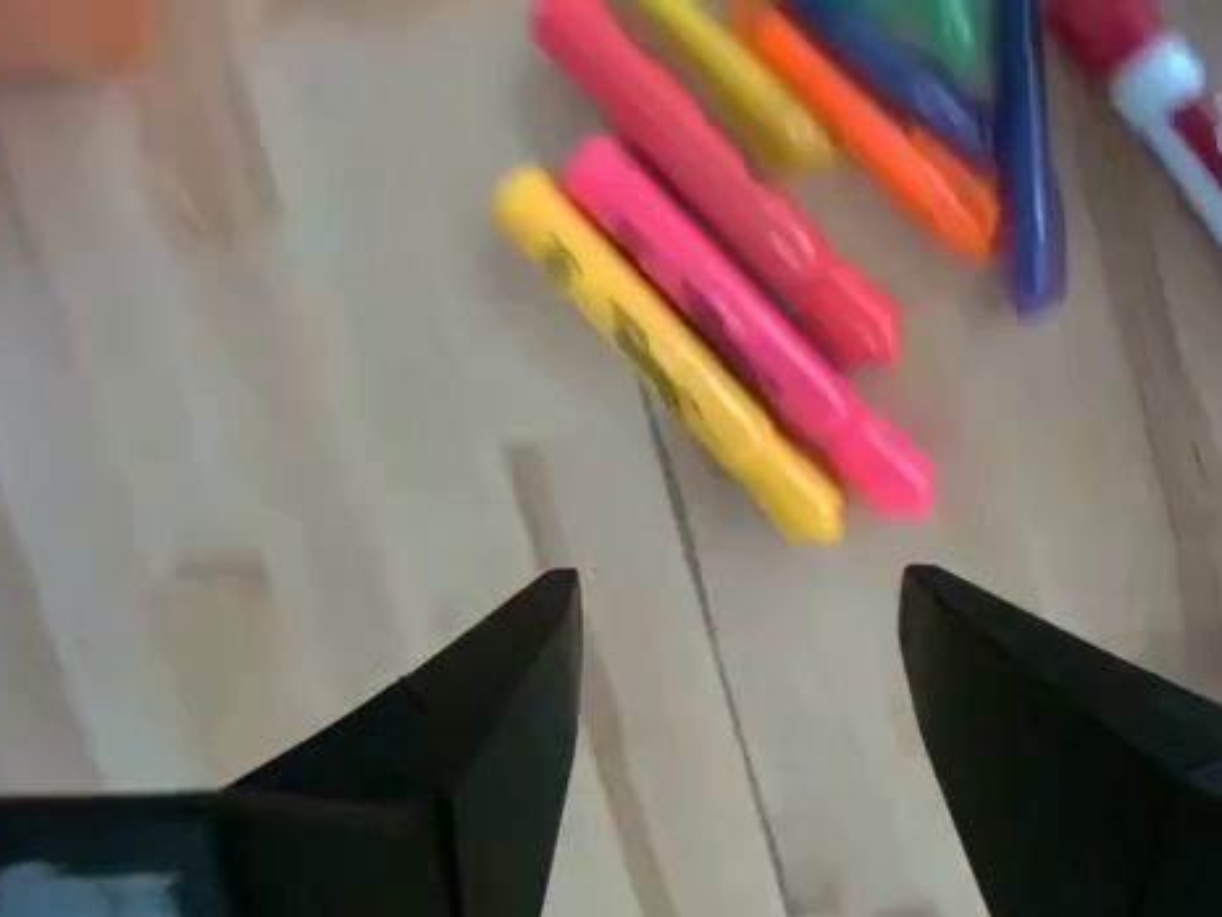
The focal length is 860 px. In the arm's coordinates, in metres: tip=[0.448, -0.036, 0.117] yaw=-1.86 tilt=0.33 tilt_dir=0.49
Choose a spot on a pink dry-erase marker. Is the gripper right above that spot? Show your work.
Pink dry-erase marker: pixel (876, 458)
Where the gripper would land: (819, 488)
Error right in the picture ≈ 0.014 m
Error up in the picture ≈ 0.007 m
Picture right, in the arm's axes = (cos(yaw), sin(yaw)) = (cos(-1.86), sin(-1.86)) = (-0.285, -0.958)
Picture up, in the arm's axes = (-sin(yaw), cos(yaw)) = (0.958, -0.285)
Move = error right · picture right + error up · picture up = 0.014 · (-0.285, -0.958) + 0.007 · (0.958, -0.285) = (0.003, -0.015) m
Target = tip + move = (0.448, -0.036) + (0.003, -0.015) = (0.451, -0.051) m
Distance to move = √(0.003² + (-0.015)²) = 0.015 m
Lined up (within 0.02 m)? 0.015 < 0.02, so yes
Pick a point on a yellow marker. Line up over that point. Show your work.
Yellow marker: pixel (542, 222)
Where the gripper would land: (819, 488)
Error right in the picture ≈ -0.069 m
Error up in the picture ≈ 0.066 m
Picture right, in the arm's axes = (cos(yaw), sin(yaw)) = (cos(-1.86), sin(-1.86)) = (-0.285, -0.958)
Picture up, in the arm's axes = (-sin(yaw), cos(yaw)) = (0.958, -0.285)
Move = error right · picture right + error up · picture up = -0.069 · (-0.285, -0.958) + 0.066 · (0.958, -0.285) = (0.083, 0.047) m
Target = tip + move = (0.448, -0.036) + (0.083, 0.047) = (0.531, 0.011) m
Distance to move = √(0.083² + 0.047²) = 0.095 m
Lined up before moving (within 0.02 m)? 0.095 ≥ 0.02, so no
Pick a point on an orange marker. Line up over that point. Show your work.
Orange marker: pixel (939, 187)
Where the gripper would land: (819, 488)
Error right in the picture ≈ 0.026 m
Error up in the picture ≈ 0.073 m
Picture right, in the arm's axes = (cos(yaw), sin(yaw)) = (cos(-1.86), sin(-1.86)) = (-0.285, -0.958)
Picture up, in the arm's axes = (-sin(yaw), cos(yaw)) = (0.958, -0.285)
Move = error right · picture right + error up · picture up = 0.026 · (-0.285, -0.958) + 0.073 · (0.958, -0.285) = (0.063, -0.046) m
Target = tip + move = (0.448, -0.036) + (0.063, -0.046) = (0.511, -0.082) m
Distance to move = √(0.063² + (-0.046)²) = 0.078 m
Lined up before moving (within 0.02 m)? 0.078 ≥ 0.02, so no
